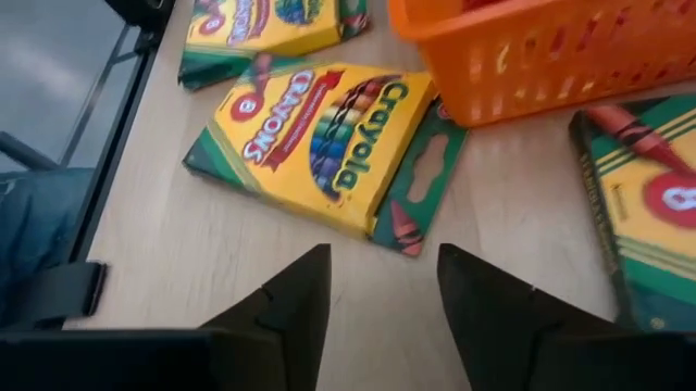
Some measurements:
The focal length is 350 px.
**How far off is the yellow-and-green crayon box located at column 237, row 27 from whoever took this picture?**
20.5 cm

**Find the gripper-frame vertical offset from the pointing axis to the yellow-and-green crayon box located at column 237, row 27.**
7.7 cm up

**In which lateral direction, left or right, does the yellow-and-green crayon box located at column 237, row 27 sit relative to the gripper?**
Left

